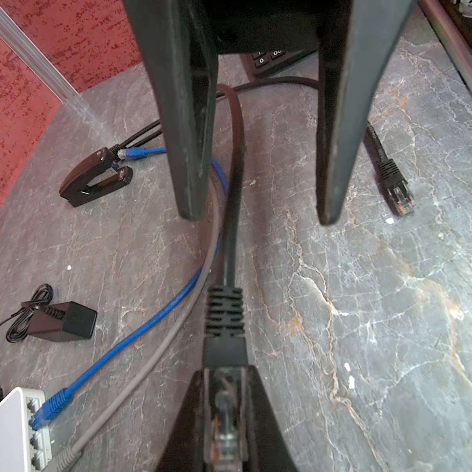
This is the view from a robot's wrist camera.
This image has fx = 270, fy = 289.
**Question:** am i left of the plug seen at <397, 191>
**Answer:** Yes.

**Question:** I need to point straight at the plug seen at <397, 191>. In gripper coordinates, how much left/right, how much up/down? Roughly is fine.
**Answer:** Right 13 centimetres, then up 2 centimetres.

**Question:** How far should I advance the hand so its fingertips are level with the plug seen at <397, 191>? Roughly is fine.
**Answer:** 12 centimetres.

